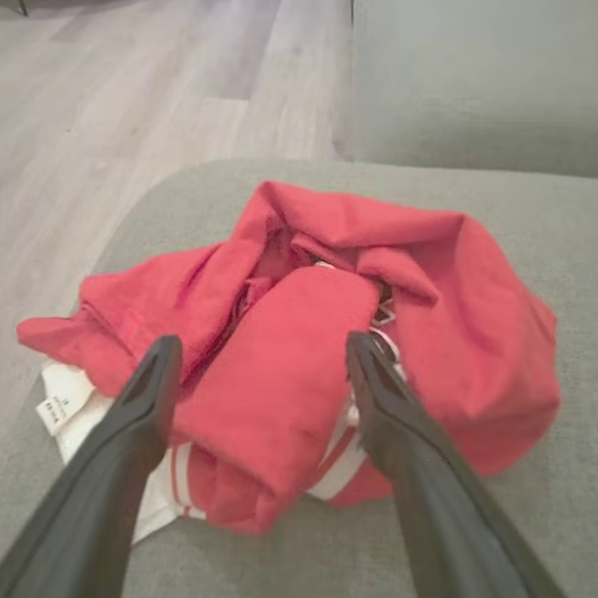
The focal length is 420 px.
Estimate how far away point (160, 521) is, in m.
0.171
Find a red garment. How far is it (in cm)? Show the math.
Pixel: (263, 310)
Edge pixels: (234, 230), (377, 496)
Size in the image = √((377 - 234)² + (496 - 230)²) = 302 px
Physical size ≈ 12.8 cm
Distance = focal length × physical size / size in the image = 420 × 12.8 / 302 = 17.8 cm
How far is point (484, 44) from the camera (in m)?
0.534
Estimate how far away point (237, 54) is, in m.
1.308
